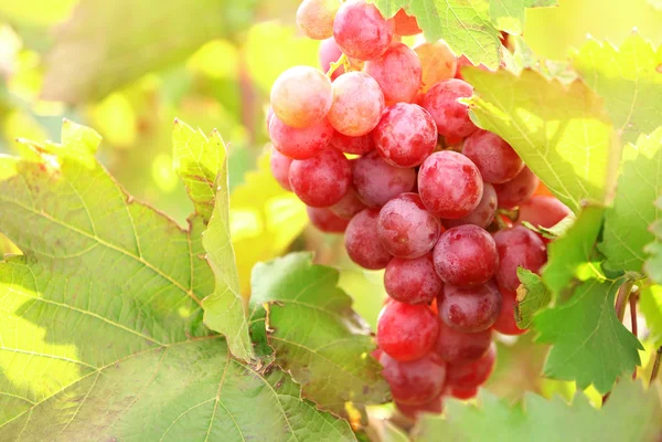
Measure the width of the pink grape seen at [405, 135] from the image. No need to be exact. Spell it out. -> Twenty-one millimetres
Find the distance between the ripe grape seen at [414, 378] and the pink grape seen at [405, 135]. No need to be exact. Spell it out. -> One hundred millimetres
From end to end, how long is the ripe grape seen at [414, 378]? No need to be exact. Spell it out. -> Twenty-three millimetres
